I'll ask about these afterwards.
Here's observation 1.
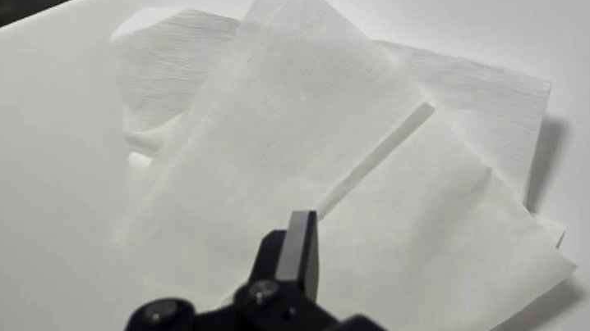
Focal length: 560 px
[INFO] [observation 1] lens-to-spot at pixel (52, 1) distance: 62.1 centimeters.
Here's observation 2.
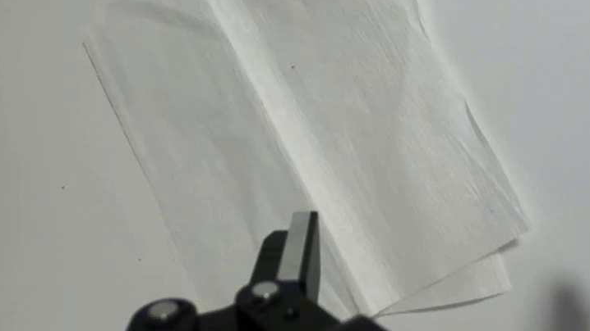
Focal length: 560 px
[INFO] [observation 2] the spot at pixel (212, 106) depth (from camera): 26.4 centimeters.
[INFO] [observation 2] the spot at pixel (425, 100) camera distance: 20.8 centimeters.
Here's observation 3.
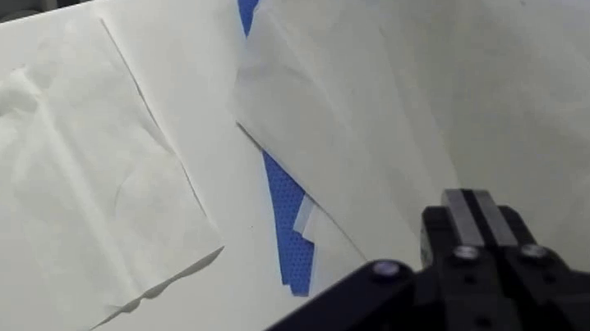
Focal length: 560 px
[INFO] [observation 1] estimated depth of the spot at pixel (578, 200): 19.8 centimeters.
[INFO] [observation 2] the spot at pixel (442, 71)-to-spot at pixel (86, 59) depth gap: 10.7 centimeters.
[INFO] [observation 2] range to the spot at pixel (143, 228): 29.0 centimeters.
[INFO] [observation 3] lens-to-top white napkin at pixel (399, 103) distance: 31.3 centimeters.
